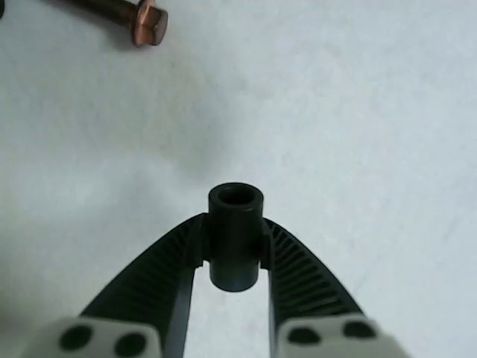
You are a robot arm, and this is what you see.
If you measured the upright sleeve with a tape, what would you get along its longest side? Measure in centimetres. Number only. 4.2
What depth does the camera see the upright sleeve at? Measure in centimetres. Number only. 11.1
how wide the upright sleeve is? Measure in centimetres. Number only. 2.0
